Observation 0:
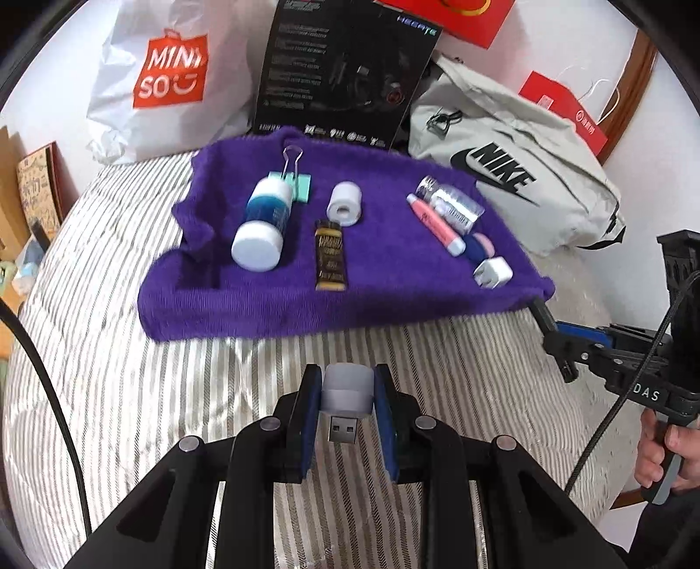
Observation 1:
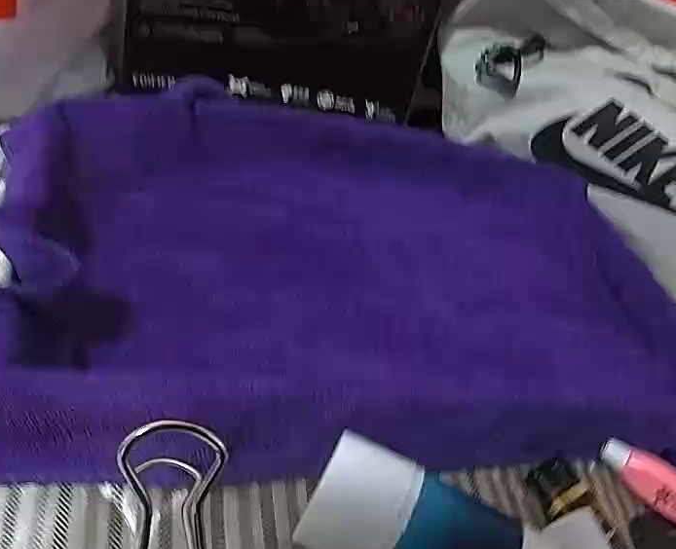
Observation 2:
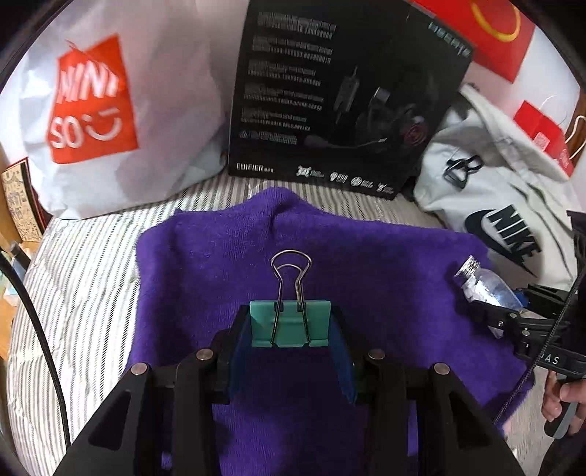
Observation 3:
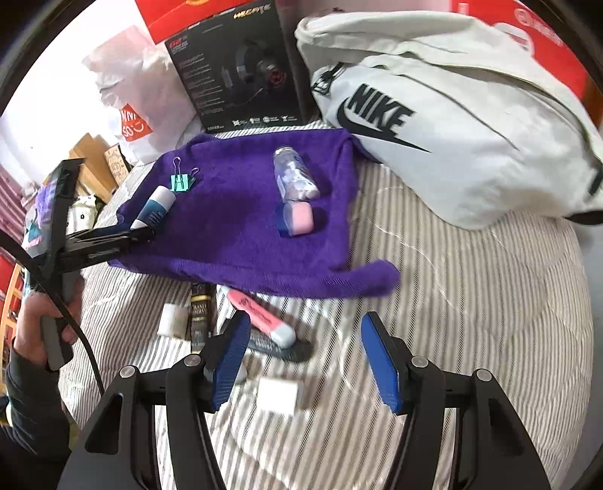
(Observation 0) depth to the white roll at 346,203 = 223 mm
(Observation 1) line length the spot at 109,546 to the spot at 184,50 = 331 mm
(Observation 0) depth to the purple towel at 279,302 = 148 mm
